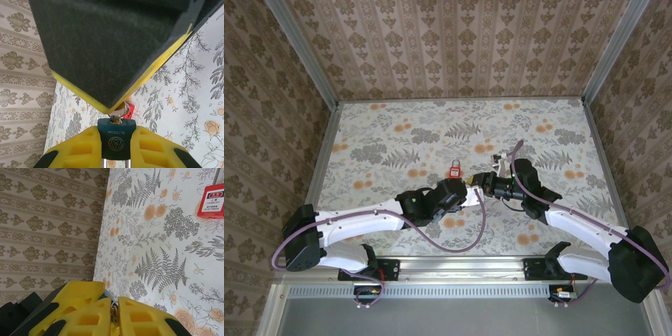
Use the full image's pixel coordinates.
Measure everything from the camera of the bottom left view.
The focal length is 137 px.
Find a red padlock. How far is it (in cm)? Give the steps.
Location: (212, 200)
Opposite edges: (210, 185), (210, 218)
Size in the image = 218 − 185 = 33 px
Physical size ≈ 4.8 cm
Depth = focal length × physical size / size in the image = 137 × 4.8 / 33 = 19.9 cm
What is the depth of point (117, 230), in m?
0.507
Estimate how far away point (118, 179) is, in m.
0.550
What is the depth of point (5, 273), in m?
0.600
